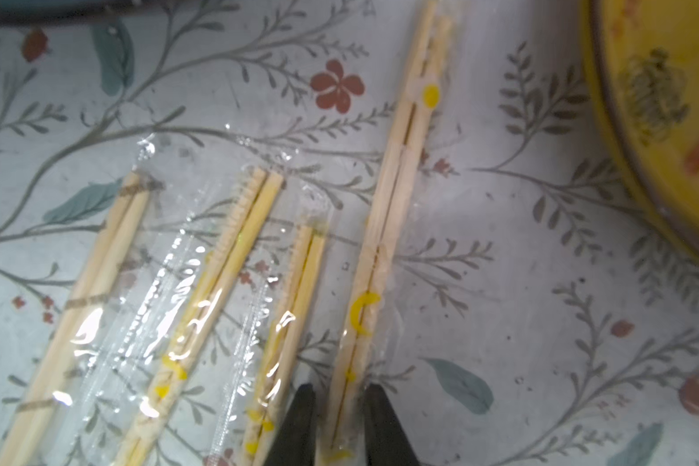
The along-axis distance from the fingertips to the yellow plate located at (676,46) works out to 32 mm.
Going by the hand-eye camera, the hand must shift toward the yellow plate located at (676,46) up.
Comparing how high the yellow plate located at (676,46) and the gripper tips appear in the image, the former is higher.
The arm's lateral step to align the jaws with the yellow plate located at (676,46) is 91 mm to the right.
